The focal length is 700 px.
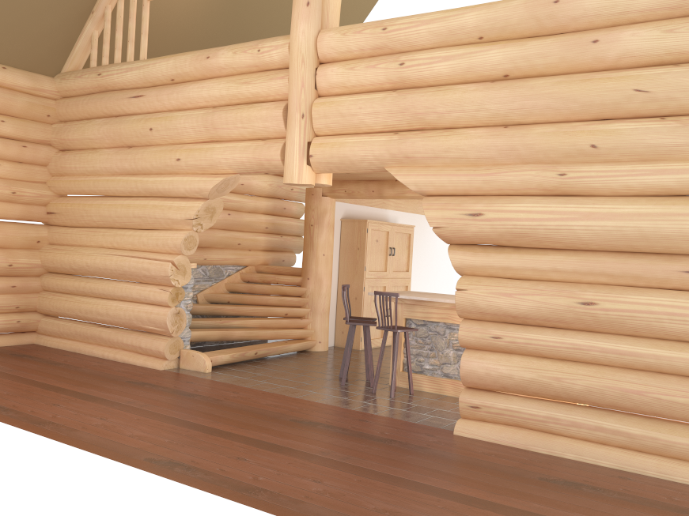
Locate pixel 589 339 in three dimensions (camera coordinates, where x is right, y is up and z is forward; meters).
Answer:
(2.29, -0.76, 6.59)

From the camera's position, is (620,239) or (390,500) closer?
(390,500)

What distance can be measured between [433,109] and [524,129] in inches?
41.3

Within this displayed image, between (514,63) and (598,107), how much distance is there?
1002 millimetres

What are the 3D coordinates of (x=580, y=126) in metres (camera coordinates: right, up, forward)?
(2.24, 1.26, 6.72)

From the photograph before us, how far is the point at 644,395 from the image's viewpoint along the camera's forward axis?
6252mm

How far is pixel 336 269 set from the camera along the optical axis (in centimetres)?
1319

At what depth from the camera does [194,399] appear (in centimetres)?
809

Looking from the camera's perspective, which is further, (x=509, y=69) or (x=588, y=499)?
(x=509, y=69)

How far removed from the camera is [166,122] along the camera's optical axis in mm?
9849

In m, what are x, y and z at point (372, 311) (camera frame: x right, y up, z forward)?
(0.54, -1.02, 13.27)

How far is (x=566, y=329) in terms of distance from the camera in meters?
6.82

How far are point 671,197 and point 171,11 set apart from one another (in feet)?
29.6

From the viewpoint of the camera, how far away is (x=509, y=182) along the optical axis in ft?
23.2

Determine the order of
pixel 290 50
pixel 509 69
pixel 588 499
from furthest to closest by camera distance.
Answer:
pixel 290 50, pixel 509 69, pixel 588 499

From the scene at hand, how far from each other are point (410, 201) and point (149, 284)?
6.99 metres

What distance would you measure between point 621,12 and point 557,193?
1.76 metres

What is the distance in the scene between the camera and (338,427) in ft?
23.6

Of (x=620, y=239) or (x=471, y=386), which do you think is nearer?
(x=620, y=239)

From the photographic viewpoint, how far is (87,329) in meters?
10.8

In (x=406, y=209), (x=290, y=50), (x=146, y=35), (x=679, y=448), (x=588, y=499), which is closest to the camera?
(x=588, y=499)

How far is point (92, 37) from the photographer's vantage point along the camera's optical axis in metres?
11.2

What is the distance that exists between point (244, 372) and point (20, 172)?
4.92m
